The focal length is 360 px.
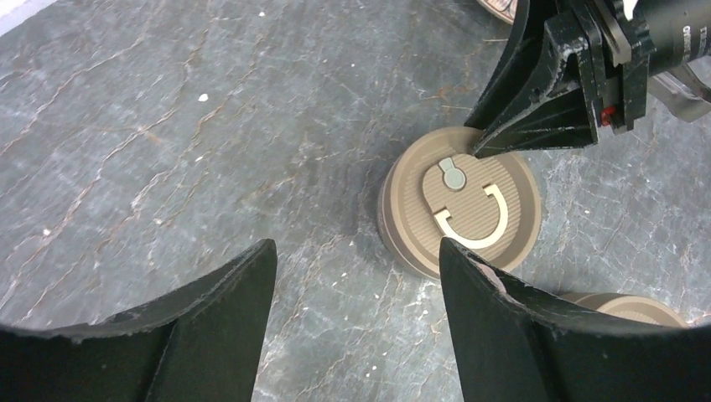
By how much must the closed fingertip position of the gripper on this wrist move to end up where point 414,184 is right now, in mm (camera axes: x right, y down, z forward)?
(40, -31, 113)

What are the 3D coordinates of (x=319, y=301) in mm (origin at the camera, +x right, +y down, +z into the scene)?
(-34, 81, 293)

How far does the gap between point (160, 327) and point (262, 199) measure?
24.3cm

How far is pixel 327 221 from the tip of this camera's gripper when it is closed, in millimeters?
159

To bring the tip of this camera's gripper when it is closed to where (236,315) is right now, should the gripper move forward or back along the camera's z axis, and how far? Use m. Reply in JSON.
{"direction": "back", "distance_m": 0.049}

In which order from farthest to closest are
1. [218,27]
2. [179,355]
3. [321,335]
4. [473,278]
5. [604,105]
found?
[218,27] → [321,335] → [604,105] → [473,278] → [179,355]

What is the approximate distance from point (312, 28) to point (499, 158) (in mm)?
210

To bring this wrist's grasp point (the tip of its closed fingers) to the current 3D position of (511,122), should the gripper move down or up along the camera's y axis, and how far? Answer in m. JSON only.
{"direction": "up", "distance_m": 0.068}

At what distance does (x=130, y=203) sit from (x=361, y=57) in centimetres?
23.7

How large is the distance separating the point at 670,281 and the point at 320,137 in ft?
1.171

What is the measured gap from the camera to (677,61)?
17.8 cm

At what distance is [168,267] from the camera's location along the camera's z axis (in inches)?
11.08

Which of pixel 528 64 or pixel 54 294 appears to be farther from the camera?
pixel 54 294

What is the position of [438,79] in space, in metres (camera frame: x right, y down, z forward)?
(0.075, -0.118, 0.349)

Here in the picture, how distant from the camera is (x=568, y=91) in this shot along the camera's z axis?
7.56 inches

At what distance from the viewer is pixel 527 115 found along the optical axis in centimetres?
22.4

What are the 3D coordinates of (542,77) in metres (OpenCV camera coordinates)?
(0.095, -0.066, 0.189)

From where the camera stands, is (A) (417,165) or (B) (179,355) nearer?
(B) (179,355)

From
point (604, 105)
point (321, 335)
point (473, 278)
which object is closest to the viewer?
point (473, 278)

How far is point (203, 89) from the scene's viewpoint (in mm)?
313

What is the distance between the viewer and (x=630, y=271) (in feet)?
1.110

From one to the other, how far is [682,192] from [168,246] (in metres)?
0.487

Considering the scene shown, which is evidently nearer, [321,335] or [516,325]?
[516,325]

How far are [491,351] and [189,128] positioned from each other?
11.63 inches

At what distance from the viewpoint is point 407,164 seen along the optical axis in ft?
0.850

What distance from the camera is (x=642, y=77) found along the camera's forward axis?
173mm

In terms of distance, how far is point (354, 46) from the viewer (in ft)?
1.123
